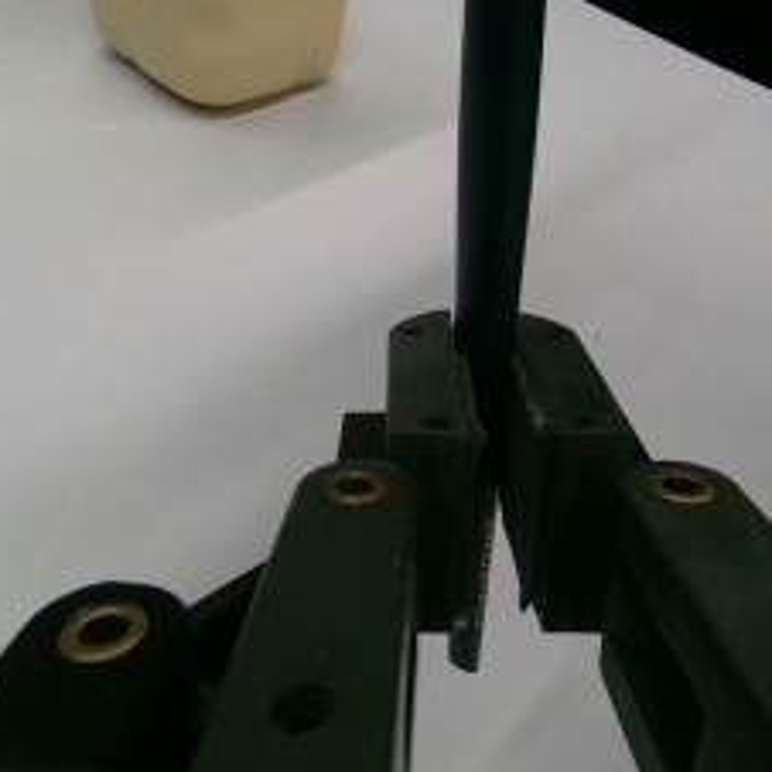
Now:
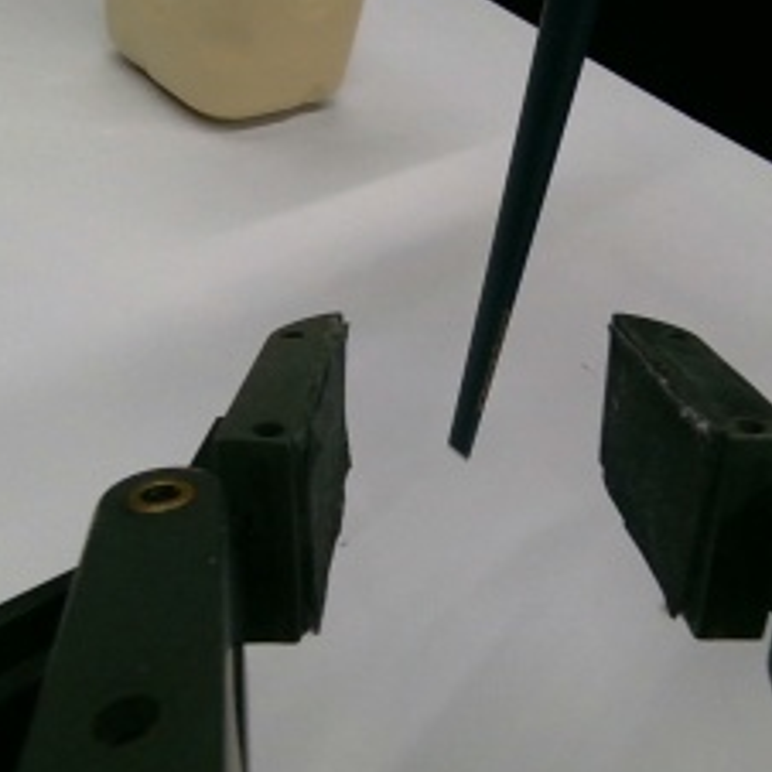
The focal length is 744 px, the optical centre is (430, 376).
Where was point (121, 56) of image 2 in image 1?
[111, 51]
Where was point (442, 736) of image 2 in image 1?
[448, 735]
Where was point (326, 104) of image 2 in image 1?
[322, 81]
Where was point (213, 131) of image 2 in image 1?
[206, 119]
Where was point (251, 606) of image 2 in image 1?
on the gripper
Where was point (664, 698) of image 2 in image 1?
hidden
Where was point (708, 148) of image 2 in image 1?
[731, 97]
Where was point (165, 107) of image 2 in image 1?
[157, 99]
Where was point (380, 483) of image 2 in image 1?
hidden
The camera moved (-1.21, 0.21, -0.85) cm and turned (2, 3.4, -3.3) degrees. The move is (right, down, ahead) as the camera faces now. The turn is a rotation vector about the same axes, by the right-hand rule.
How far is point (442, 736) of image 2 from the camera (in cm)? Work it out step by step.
In image 1: (448, 735)
Lens distortion: small
Corrected for the turn = (448, 735) rotated by (-2, -3.4, 3.3) degrees = (382, 767)
Disparity in x = 382 − 442 = -60 px
Pixels from centre = 382 − 430 = -48 px
Depth = (focal length × move right − pixels from centre × move ahead) ÷ disparity = (744 × (-1.21) − (-48) × (-0.85)) ÷ (-60) = (-900.24 − 40.8) ÷ (-60) = -941.04 ÷ (-60) = 15.7 cm
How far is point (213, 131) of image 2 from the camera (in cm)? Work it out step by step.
In image 1: (206, 119)
Lens distortion: small
Corrected for the turn = (206, 119) rotated by (-2, -3.4, 3.3) degrees = (175, 129)
Disparity in x = 175 − 213 = -38 px
Pixels from centre = 175 − 430 = -255 px
Depth = (focal length × move right − pixels from centre × move ahead) ÷ disparity = (744 × (-1.21) − (-255) × (-0.85)) ÷ (-38) = (-900.24 − 216.75) ÷ (-38) = -1116.99 ÷ (-38) = 29.4 cm
